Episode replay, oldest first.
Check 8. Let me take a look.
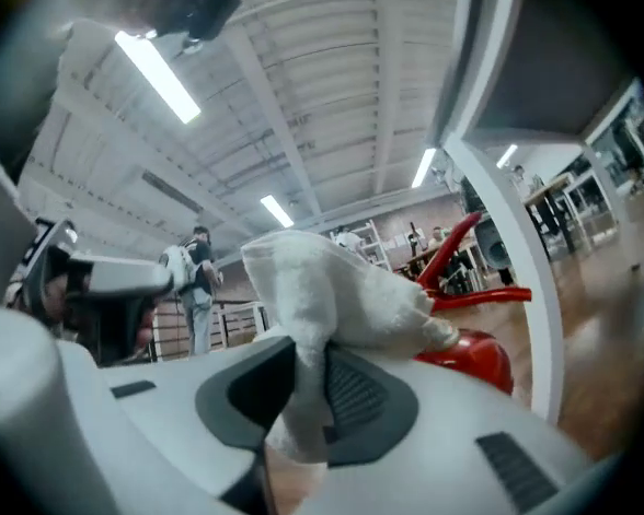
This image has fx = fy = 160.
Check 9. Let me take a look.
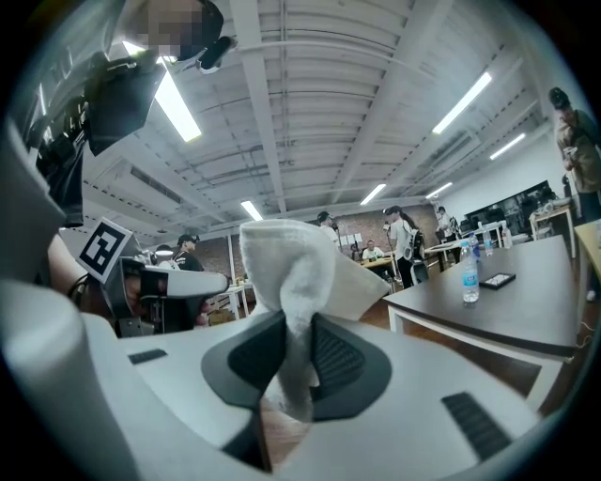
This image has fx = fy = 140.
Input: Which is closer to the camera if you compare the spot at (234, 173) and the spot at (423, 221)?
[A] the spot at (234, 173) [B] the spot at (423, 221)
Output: [A] the spot at (234, 173)
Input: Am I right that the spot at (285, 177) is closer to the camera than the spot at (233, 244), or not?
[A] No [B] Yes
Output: [B] Yes
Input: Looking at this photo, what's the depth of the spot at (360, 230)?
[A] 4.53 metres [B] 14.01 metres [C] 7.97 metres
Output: [A] 4.53 metres
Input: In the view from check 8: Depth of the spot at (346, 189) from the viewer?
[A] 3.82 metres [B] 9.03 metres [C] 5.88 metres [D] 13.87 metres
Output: [A] 3.82 metres
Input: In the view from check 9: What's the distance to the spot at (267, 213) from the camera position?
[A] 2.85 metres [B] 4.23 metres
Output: [B] 4.23 metres
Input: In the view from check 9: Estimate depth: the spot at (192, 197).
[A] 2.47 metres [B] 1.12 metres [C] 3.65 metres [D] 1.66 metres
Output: [A] 2.47 metres
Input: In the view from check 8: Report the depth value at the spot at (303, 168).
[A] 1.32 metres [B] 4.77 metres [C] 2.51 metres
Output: [C] 2.51 metres
